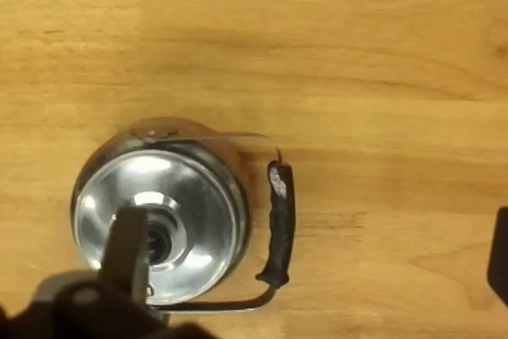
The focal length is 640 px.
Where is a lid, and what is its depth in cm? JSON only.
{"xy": [154, 179], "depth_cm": 34.8}
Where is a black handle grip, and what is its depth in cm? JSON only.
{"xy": [282, 198], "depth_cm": 35.9}
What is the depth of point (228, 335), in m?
0.467
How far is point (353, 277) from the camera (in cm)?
44.6
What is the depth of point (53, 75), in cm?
43.0
